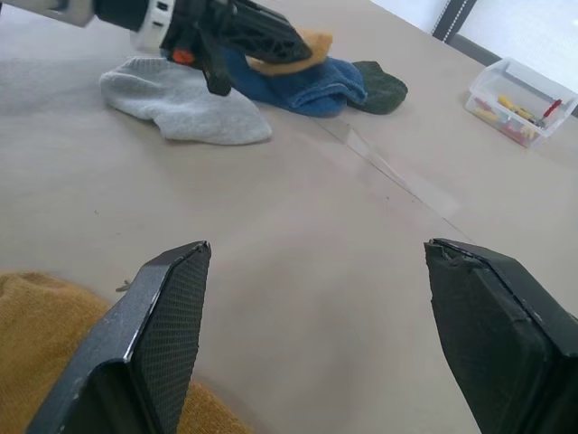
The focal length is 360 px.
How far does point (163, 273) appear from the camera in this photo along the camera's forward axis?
0.075m

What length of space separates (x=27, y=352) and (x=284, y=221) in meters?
0.149

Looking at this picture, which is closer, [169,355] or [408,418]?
[169,355]

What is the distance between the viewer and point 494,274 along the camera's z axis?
72 millimetres

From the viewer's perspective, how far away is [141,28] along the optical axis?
230mm

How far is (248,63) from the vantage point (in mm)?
315

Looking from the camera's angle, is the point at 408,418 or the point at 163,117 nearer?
the point at 408,418

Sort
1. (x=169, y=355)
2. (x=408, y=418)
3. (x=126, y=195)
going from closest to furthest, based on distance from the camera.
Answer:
(x=169, y=355) < (x=408, y=418) < (x=126, y=195)

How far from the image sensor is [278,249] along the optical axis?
0.716 ft

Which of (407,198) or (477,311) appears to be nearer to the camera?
(477,311)

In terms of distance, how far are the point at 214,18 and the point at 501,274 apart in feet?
0.785

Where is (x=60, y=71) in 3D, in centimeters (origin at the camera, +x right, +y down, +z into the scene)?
(-17.7, -11.4, 28.0)

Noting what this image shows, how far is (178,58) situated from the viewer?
0.248m

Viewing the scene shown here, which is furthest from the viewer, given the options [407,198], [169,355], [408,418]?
[407,198]

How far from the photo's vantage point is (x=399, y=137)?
0.351 m

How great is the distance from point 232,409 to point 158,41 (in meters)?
0.222

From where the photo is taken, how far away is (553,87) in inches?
17.89

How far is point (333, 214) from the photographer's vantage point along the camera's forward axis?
25.3 centimetres

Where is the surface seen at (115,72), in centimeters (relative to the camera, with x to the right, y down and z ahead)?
(-13.3, -11.3, 27.9)

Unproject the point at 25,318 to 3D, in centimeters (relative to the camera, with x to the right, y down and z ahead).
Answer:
(-10.6, 4.2, 14.4)

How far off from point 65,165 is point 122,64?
0.377 ft

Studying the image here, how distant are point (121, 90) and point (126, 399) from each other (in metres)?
0.270
